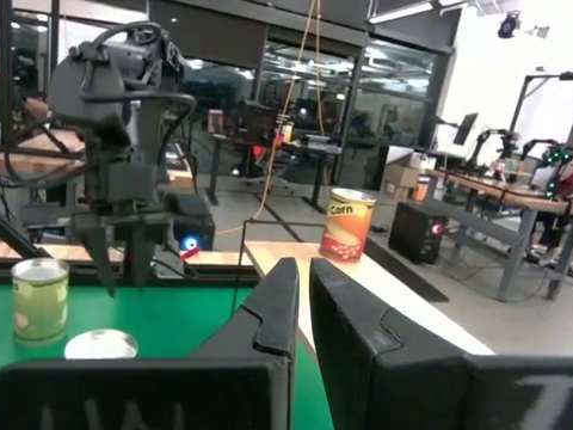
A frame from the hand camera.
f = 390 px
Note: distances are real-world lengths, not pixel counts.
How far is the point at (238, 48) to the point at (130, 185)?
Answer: The distance separating the point at (238, 48) and the point at (130, 185) is roughly 4.4 meters.
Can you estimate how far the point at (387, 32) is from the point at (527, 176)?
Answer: The Euclidean distance from the point at (527, 176) to the point at (387, 32) measures 2.8 meters.
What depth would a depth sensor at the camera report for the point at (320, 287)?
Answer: The picture puts the point at (320, 287) at a depth of 0.1 meters.
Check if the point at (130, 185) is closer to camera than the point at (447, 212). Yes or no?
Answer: Yes.
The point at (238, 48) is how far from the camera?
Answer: From the viewpoint of this photo, the point at (238, 48) is 4.3 meters away.
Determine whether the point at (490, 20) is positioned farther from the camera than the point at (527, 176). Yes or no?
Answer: Yes.
